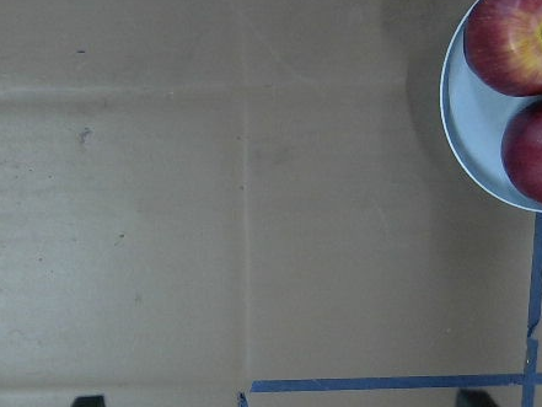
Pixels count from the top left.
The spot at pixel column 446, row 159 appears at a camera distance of 0.446 m.
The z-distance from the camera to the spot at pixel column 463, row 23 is 0.409 m.
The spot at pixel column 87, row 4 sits 0.405 m from the camera.
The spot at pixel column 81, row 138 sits 0.420 m from the camera.
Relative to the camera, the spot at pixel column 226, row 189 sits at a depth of 0.437 m.
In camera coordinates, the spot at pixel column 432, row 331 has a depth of 0.470 m.
